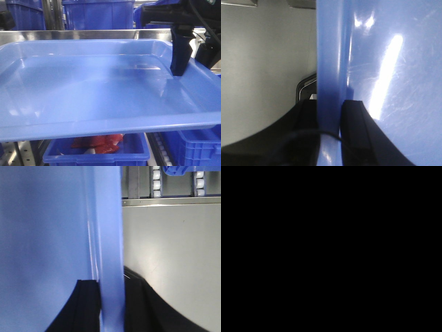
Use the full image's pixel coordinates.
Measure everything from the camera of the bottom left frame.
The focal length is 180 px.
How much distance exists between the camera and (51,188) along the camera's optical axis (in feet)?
0.64

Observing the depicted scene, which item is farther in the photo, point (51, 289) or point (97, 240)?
point (51, 289)

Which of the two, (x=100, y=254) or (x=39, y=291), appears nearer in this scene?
(x=100, y=254)

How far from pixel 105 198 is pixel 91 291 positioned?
52 mm

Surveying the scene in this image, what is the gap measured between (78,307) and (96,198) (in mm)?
58

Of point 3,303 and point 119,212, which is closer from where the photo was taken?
point 119,212

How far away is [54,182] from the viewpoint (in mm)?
193

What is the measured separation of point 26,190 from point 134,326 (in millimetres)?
184

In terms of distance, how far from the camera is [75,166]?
198 mm

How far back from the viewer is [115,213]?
103 millimetres

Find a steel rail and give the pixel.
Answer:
(175,201)

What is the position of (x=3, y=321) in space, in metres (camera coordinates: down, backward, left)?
(0.080, -0.204, 0.119)

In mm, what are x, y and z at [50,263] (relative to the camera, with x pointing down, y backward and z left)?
(17, -211, 70)

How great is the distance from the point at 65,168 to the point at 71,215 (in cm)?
5.2

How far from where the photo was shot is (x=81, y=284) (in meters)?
0.10

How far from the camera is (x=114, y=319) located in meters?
0.10

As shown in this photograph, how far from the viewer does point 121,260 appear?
0.10 meters

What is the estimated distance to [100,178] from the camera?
0.333 feet
